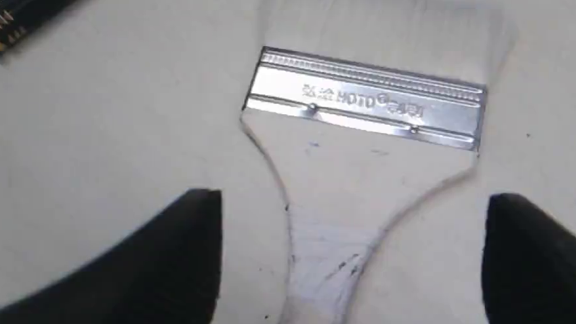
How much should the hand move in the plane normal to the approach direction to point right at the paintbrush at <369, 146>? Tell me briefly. Shift 0.7 cm right and 3.1 cm down.
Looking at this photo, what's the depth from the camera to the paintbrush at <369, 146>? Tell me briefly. The depth is 23.1 cm.
